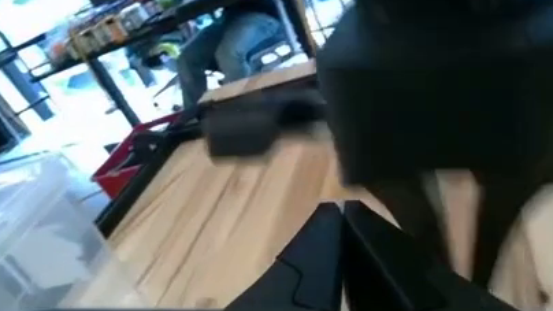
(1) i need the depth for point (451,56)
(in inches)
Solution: I'd estimate 3.7 in.
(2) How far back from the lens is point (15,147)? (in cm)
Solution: 457.7 cm or so.
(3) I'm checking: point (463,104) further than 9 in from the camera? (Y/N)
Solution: N
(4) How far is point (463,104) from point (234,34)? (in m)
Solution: That's roughly 2.323 m.
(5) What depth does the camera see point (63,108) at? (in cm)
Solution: I'd say 439.5 cm.
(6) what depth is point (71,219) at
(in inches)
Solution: It's about 12.9 in away.
